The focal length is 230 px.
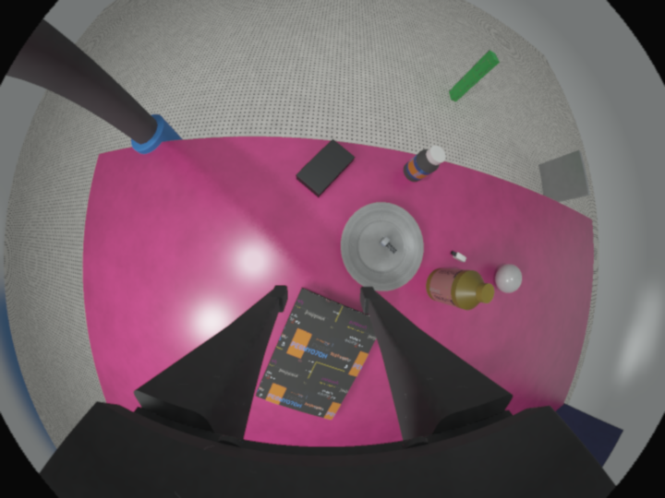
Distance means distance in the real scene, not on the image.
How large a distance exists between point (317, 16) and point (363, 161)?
7.317ft

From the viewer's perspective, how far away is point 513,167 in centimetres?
156.7

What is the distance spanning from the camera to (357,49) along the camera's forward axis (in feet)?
4.54

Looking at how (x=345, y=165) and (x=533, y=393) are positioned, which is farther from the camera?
(x=533, y=393)

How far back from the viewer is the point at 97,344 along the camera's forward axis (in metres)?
0.30

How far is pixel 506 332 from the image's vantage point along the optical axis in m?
0.44

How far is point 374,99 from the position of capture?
137.8 centimetres

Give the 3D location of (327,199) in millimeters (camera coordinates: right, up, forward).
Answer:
(-9, 84, 387)

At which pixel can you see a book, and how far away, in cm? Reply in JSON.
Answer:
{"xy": [317, 356], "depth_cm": 35.5}

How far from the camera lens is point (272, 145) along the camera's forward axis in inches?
14.80

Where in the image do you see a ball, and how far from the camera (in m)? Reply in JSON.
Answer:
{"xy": [508, 278], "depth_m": 0.385}

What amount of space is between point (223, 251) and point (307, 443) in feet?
1.41

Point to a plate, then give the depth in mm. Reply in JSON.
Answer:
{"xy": [377, 257], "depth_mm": 392}

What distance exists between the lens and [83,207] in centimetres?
102.7

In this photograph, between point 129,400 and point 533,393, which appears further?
point 533,393

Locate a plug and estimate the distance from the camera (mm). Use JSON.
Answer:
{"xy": [458, 256], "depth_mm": 408}

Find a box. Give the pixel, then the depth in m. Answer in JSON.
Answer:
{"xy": [324, 168], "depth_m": 0.364}

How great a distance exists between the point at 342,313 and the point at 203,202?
305 mm

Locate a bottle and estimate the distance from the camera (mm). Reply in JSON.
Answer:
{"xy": [458, 288], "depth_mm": 314}

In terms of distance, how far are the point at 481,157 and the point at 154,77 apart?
111.53 inches

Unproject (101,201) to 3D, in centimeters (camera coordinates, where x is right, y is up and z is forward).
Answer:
(-51.0, 10.5, 31.5)

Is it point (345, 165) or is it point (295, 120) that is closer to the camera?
point (345, 165)

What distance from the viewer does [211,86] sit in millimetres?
1211
